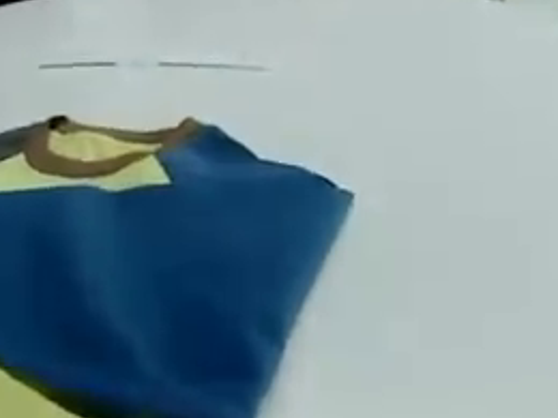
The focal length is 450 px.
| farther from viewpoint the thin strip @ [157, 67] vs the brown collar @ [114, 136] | The thin strip |
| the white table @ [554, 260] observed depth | 18.8 centimetres |
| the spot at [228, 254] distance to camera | 19.5 centimetres |
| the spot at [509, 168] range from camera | 26.0 centimetres |
